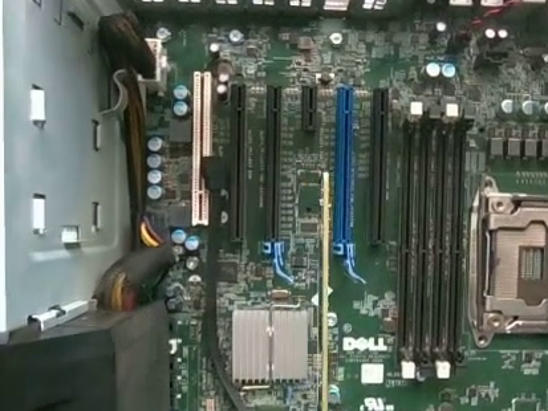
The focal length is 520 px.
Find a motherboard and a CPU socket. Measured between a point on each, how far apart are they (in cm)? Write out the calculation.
Motherboard: at (470, 141), depth ≈ 31.3 cm
CPU socket: at (532, 240), depth ≈ 31.4 cm
Difference in the image plane ≈ 7.1 cm
Depth difference = 31.4 − 31.3 = 0.1 cm
Straight-line distance = √(difference in the image plane² + depth difference²) = √(7.1² + 0.1²) = 7.1 cm
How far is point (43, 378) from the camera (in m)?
0.17
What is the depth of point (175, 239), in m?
0.30
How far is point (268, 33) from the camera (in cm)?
30.5
